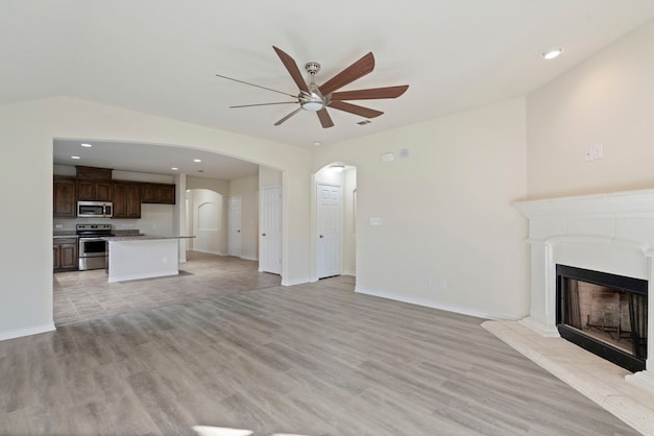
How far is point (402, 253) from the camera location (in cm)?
491

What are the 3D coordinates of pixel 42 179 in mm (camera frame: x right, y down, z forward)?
(-3363, -452, 3483)

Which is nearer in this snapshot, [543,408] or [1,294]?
[543,408]

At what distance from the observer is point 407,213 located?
4.83 meters

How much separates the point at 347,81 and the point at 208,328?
10.6 feet

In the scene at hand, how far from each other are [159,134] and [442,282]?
4662 mm

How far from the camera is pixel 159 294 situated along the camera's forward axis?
5.26m

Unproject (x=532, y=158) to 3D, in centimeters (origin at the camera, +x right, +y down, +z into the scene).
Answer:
(246, -72, 358)

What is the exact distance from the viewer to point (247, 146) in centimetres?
530

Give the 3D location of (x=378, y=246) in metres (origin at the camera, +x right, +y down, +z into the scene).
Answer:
(0.90, 0.50, 5.25)

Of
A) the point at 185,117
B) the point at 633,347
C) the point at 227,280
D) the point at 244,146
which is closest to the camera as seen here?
the point at 633,347

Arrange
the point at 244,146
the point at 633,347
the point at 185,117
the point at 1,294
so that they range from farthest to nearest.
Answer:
the point at 244,146
the point at 185,117
the point at 1,294
the point at 633,347

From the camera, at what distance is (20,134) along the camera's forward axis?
11.0ft

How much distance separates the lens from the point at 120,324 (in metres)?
3.75

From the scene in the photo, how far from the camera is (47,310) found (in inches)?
139

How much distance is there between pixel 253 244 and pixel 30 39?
25.2ft

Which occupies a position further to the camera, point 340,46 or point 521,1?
point 340,46

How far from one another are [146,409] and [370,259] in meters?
3.92

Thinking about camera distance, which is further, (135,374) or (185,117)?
(185,117)

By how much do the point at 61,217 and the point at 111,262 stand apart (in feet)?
9.60

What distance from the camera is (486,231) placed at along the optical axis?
399 centimetres

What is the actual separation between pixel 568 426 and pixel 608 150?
7.62 feet

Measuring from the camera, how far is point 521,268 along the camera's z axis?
12.2 feet
